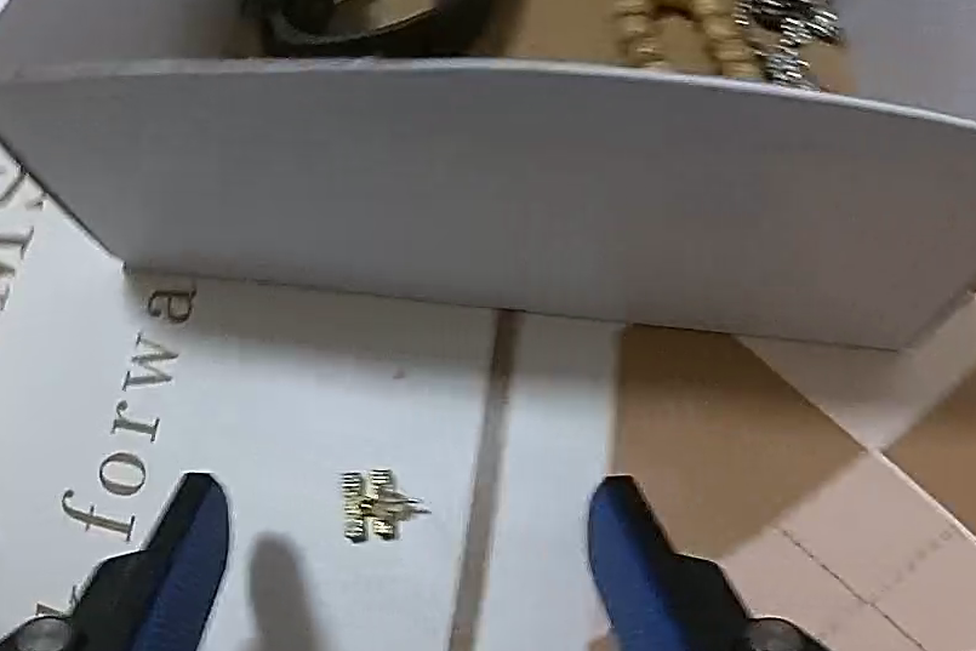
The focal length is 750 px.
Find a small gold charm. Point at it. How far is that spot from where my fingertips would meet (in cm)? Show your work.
Where the fingertips would meet: at (412, 505), depth: about 12.9 cm
Small gold charm: at (377, 508), depth: about 13.7 cm
Forward = object depth - fingertip depth = 13.7 - 12.9 = 0.8 cm
Right of the fingertips: about -0.7 cm
Down from the fingertips: about 0.3 cm
Distance = sqrt(forward^2 + right^2 + down^2) = sqrt(0.8^2 + (-0.7)^2 + 0.3^2) = 1.1 cm
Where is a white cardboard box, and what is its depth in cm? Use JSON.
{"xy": [535, 203], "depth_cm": 11.3}
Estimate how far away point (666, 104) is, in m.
0.09
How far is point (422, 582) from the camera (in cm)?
12.9
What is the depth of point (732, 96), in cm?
8.2
